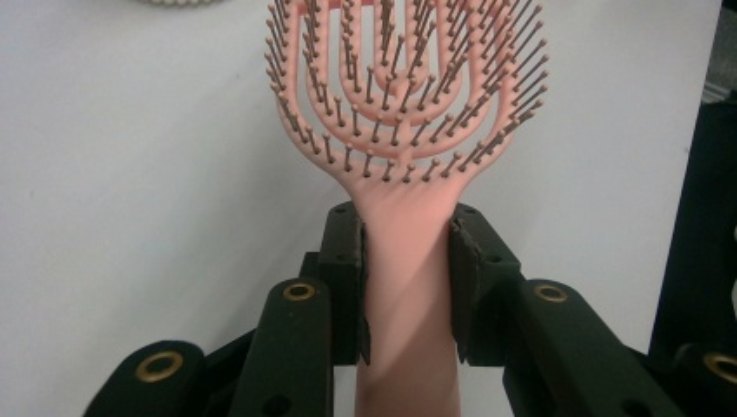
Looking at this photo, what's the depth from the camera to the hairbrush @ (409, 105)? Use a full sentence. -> The hairbrush @ (409, 105) appears at a camera distance of 9.0 cm.
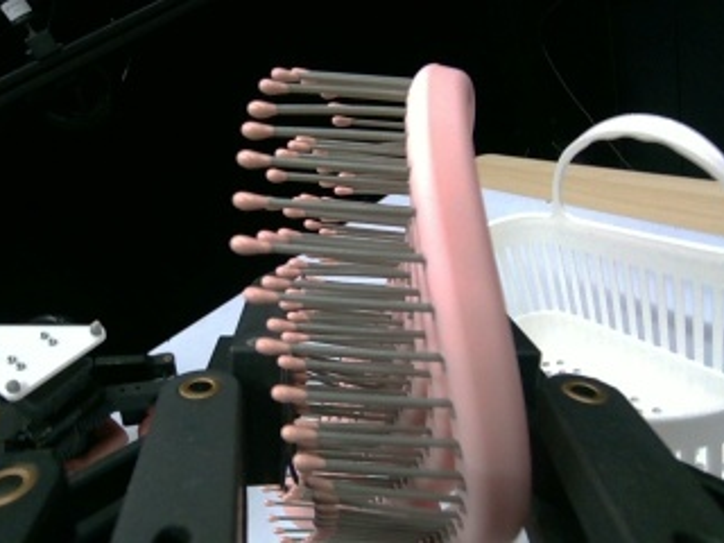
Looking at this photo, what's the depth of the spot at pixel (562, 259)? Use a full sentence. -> The spot at pixel (562, 259) appears at a camera distance of 28.9 cm.
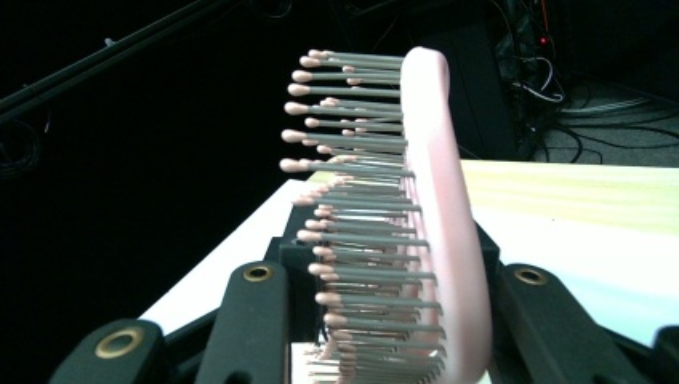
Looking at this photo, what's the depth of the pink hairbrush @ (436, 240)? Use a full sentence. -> The pink hairbrush @ (436, 240) appears at a camera distance of 6.3 cm.
